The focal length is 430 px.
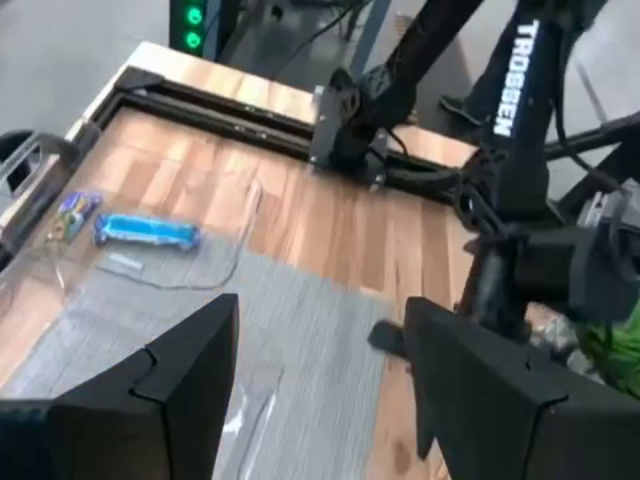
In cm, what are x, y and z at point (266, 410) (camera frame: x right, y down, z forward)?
(-5.7, 17.9, 44.9)

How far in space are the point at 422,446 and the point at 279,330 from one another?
0.20 m

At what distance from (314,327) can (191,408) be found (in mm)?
466

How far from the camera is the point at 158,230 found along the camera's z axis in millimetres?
525

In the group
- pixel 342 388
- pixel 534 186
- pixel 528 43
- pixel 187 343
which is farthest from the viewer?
pixel 342 388

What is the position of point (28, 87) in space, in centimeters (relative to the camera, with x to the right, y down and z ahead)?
(-125.1, -65.7, 176.4)

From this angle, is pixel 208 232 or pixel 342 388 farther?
pixel 208 232

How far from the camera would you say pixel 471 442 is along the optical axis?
0.267 feet

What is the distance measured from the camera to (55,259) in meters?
0.48

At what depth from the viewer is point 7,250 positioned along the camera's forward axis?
1.509 ft

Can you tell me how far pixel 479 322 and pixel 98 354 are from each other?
0.38 meters

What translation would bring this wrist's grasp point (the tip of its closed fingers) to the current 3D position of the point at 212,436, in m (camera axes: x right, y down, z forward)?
(-0.024, 0.018, -0.027)

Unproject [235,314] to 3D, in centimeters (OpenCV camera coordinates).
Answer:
(-2.0, 1.7, 9.9)

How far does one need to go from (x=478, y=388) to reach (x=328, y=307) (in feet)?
1.56

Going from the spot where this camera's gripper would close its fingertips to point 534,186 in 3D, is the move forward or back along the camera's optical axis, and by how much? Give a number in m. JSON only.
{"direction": "forward", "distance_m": 0.295}

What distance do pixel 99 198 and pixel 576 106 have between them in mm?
2878

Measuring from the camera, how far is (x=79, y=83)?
6.119ft

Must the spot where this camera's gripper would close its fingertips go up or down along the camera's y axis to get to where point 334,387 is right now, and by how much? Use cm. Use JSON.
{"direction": "down", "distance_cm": 14.6}

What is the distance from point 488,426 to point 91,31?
258.8 centimetres

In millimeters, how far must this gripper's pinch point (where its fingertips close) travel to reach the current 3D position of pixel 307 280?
456

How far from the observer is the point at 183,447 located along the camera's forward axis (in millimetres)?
63

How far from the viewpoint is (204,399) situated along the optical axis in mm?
73

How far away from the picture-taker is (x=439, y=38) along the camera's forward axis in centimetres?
50.1

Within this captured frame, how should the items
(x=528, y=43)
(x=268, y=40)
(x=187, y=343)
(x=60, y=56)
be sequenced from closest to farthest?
(x=187, y=343) → (x=528, y=43) → (x=60, y=56) → (x=268, y=40)

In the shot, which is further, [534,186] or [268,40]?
[268,40]

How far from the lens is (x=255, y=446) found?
1.396ft
